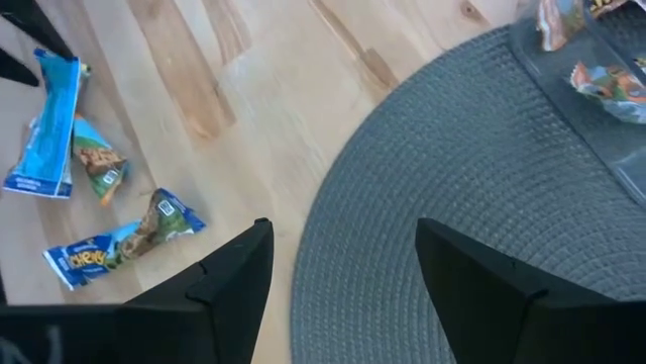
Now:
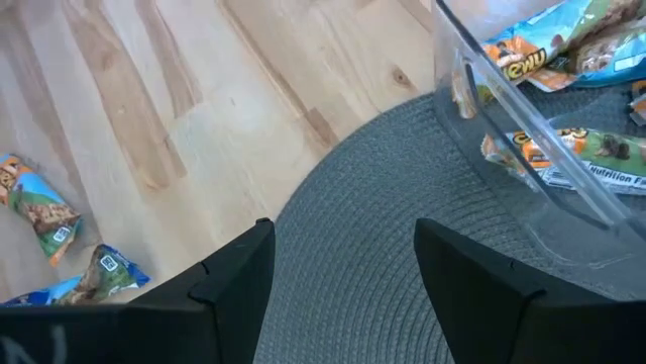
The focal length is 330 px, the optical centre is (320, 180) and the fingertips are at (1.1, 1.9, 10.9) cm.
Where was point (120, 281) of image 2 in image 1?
[177, 226]
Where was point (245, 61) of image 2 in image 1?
[296, 2]
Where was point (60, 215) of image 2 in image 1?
[108, 159]
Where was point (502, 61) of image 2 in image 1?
out of view
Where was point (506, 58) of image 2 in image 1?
out of view
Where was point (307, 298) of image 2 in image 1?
[365, 246]
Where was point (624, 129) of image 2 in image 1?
out of view
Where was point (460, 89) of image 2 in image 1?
[547, 15]
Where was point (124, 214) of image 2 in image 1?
[177, 162]
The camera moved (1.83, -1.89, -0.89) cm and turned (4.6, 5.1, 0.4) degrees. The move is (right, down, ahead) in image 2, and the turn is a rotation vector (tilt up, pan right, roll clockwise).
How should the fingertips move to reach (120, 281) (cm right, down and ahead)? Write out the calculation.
Same point in image 1: (177, 226)
Lens distortion: small
Without the rotation = (177, 226) rotated by (-4.6, -5.1, -0.4) degrees = (139, 257)
Disparity in y = 257 - 281 = -24 px
Pixels from centre = 257 - 180 = 77 px
Depth = (focal length × move down - pixels from centre × move ahead) / disparity = (330 × (-1.89) - 77 × (-0.89)) / (-24) = (-623.7 - (-68.53)) / (-24) = -555.17 / (-24) = 23.1 cm
Right of the camera = (x - centre x) × depth / focal length = (120 - 320) × 23.1 / 330 = -14.0 cm
Down from the camera = (y - centre y) × depth / focal length = (281 - 180) × 23.1 / 330 = 7.1 cm
From the fingertips = (right, down, depth) - fingertips = (-14.0, 7.1, 23.1) - (1.1, 1.9, 10.9) = (-15.1, 5.2, 12.2) cm
Between the fingers? no
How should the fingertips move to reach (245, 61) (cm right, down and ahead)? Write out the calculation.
Same point in image 1: (296, 2)
Lens distortion: small
Without the rotation = (296, 2) rotated by (-4.6, -5.1, -0.4) degrees = (267, 33)
Disparity in y = 33 - 61 = -28 px
Pixels from centre = 33 - 180 = -147 px
Depth = (focal length × move down - pixels from centre × move ahead) / disparity = (330 × (-1.89) - (-147) × (-0.89)) / (-28) = (-623.7 - 130.83) / (-28) = -754.53 / (-28) = 26.9 cm
Right of the camera = (x - centre x) × depth / focal length = (245 - 320) × 26.9 / 330 = -6.1 cm
Down from the camera = (y - centre y) × depth / focal length = (61 - 180) × 26.9 / 330 = -9.7 cm
From the fingertips = (right, down, depth) - fingertips = (-6.1, -9.7, 26.9) - (1.1, 1.9, 10.9) = (-7.2, -11.6, 16.0) cm
Between the fingers? no
